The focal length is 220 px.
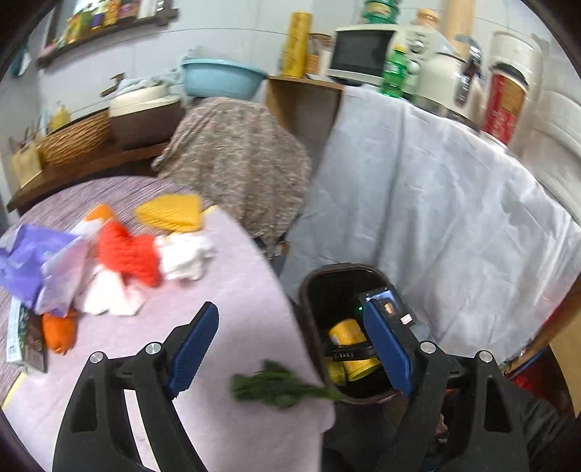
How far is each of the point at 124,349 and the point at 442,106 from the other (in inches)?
25.16

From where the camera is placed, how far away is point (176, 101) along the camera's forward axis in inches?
20.28

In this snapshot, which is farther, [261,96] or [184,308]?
[261,96]

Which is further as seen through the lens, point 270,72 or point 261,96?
point 261,96

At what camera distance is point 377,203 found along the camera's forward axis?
0.51m

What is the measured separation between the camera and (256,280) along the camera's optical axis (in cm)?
24.4

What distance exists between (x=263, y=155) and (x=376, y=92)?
45.0cm

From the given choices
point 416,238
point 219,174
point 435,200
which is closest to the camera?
point 435,200

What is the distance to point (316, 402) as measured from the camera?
0.510ft

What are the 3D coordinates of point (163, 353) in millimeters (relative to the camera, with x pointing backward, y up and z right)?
(-67, -42, -48)

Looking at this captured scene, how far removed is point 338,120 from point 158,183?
1.641 ft

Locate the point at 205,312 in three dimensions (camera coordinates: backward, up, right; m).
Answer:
(-0.098, -0.033, -0.042)

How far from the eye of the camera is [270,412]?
144 millimetres

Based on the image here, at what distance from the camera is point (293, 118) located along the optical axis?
1.14 metres

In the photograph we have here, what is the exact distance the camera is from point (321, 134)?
37.88 inches

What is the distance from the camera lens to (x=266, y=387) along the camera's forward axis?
153 mm

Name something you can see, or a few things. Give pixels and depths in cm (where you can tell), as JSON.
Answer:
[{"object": "white sheet", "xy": [436, 218], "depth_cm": 36.8}, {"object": "yellow wedge", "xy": [174, 212], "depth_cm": 27.7}, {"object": "green leafy sprig", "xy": [276, 387], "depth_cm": 15.4}, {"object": "lilac cloth", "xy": [236, 309], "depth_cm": 21.4}, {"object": "patterned cloth", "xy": [240, 160], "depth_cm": 70.4}, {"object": "booklet", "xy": [25, 341]}]

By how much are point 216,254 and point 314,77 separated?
774 mm
